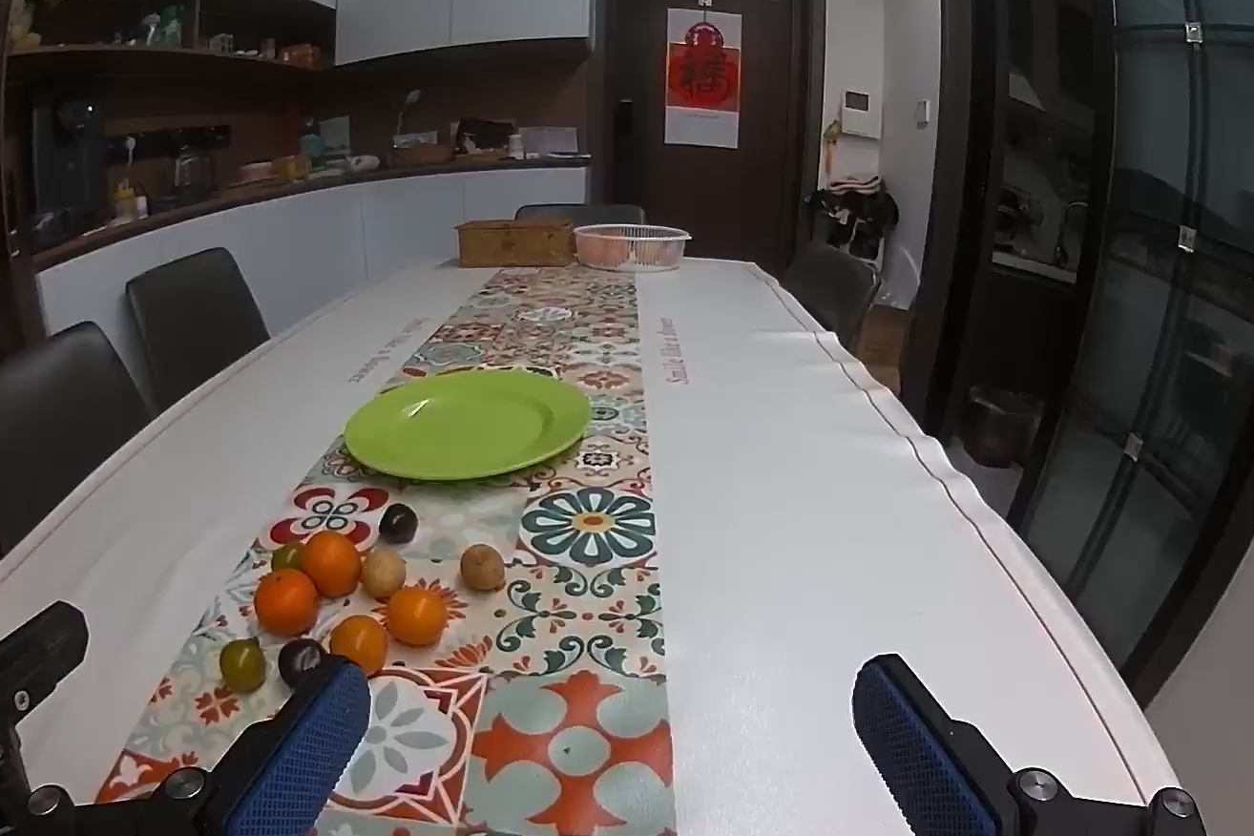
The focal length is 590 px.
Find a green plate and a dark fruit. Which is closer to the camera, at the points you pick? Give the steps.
Green plate: at (468, 424), depth ≈ 52.7 cm
Dark fruit: at (399, 522), depth ≈ 37.1 cm
Comparison: 37.1 < 52.7
Closer to the camera: dark fruit
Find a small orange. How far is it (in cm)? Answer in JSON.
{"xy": [287, 595], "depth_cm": 29.0}
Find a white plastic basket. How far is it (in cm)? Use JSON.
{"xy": [611, 247], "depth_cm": 117.8}
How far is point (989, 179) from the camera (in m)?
1.539
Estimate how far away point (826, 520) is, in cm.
41.5
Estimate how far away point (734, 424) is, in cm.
55.2
